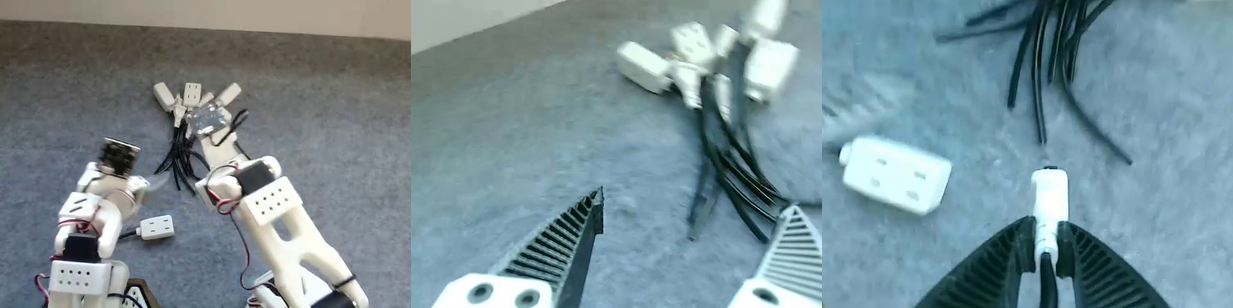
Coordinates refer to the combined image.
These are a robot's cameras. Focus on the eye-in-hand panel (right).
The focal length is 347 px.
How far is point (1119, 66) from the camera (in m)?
0.197
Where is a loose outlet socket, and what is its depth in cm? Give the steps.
Position in the image: (896, 174)
Opposite edges: (841, 154), (943, 191)
Apparent size = √((943 − 841)² + (191 − 154)²) = 109 px
True size ≈ 5.7 cm
Depth = focal length × true size / apparent size = 347 × 5.7 / 109 = 18.1 cm
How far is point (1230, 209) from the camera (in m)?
0.205
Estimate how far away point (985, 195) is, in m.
0.203
